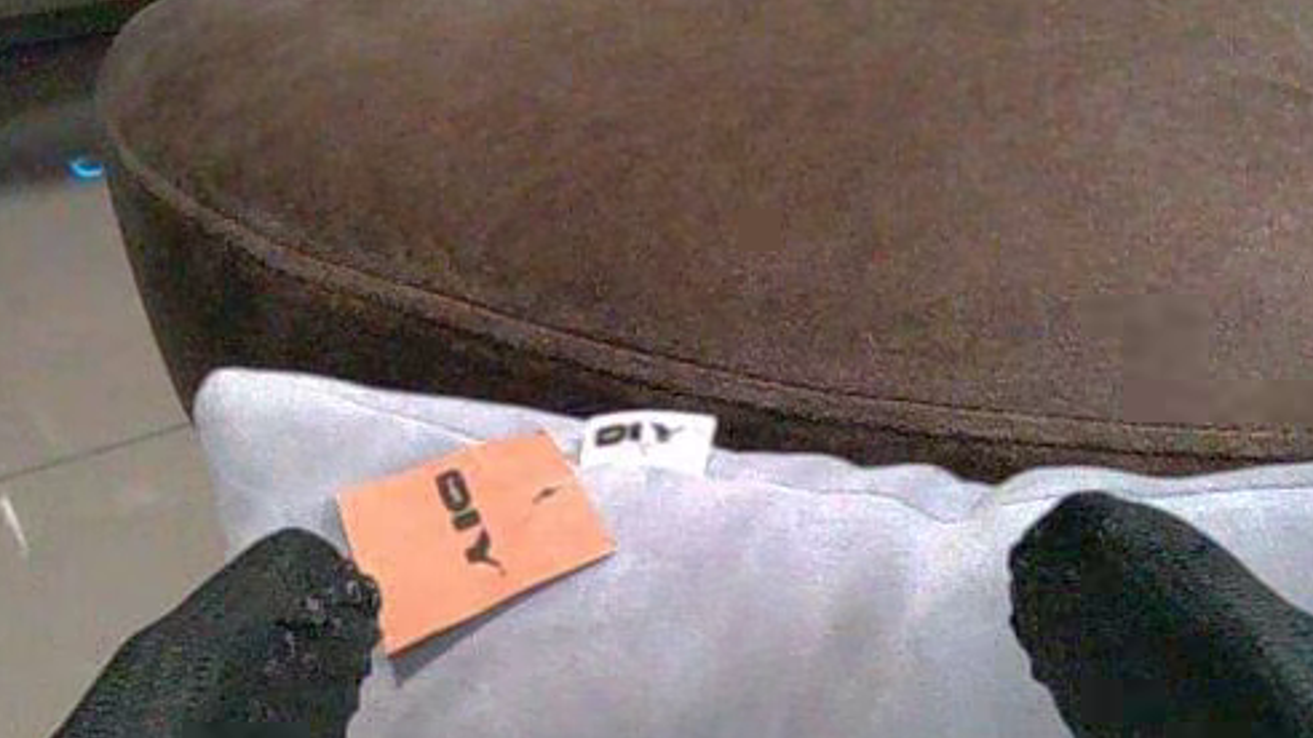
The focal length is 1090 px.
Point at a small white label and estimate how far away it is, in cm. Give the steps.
Location: (637, 439)
Edges: (584, 436), (712, 445)
Apparent size = sqrt((712 - 584)**2 + (445 - 436)**2) = 128 px
Real size ~ 3.0 cm
Distance from the camera = focal length * real size / apparent size = 1090 * 3.0 / 128 = 25.5 cm
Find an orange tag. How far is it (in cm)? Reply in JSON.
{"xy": [493, 520], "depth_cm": 23.4}
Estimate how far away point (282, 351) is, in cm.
34.3
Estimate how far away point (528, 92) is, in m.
0.31
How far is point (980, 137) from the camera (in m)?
0.27
